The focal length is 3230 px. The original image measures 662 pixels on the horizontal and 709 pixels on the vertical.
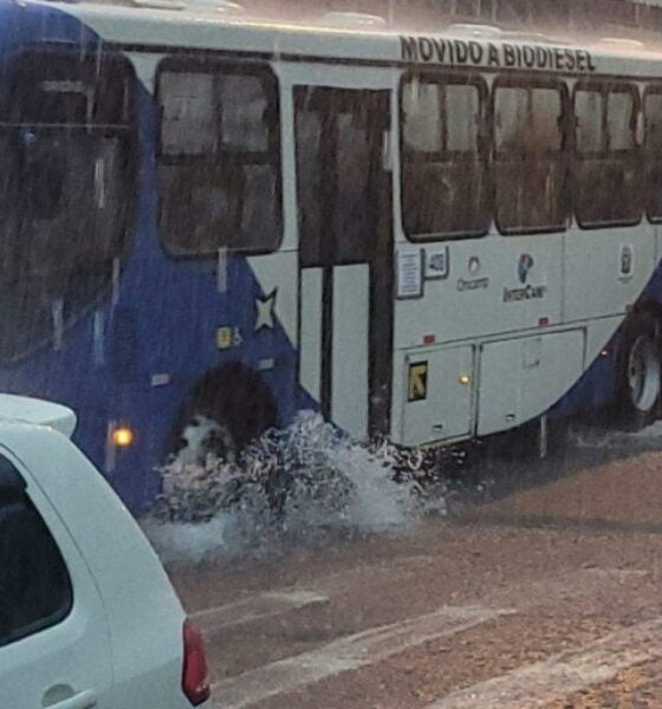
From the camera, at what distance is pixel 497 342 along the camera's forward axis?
23805 mm

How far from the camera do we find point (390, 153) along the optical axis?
2180 cm

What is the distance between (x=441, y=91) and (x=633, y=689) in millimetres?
10111

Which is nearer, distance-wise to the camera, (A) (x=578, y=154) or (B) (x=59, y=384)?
(B) (x=59, y=384)

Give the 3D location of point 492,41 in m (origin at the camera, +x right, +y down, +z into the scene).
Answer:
(1.20, -2.33, 24.04)

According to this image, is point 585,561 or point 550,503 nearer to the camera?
point 585,561

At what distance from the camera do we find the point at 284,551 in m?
19.0

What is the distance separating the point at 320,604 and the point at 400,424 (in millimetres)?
5763

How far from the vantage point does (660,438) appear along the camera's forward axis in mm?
27043

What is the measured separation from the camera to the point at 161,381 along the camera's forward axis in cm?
1872

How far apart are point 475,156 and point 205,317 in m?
4.83

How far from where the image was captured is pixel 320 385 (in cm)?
2077

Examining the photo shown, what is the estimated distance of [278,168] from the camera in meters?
20.0

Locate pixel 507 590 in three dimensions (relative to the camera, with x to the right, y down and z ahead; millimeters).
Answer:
(919, 1226, 16772)

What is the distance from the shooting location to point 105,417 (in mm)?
18081

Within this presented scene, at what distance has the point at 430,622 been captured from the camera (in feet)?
50.7

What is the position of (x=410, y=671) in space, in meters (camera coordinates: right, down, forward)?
(0.34, 1.36, 13.81)

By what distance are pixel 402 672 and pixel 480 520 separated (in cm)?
703

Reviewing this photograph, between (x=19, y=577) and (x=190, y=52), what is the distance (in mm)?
12096

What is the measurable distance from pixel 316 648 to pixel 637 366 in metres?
14.0

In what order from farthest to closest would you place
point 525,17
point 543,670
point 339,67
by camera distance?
1. point 525,17
2. point 339,67
3. point 543,670

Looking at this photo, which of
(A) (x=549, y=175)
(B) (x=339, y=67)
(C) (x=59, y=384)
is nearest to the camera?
(C) (x=59, y=384)

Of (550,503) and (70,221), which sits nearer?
(70,221)
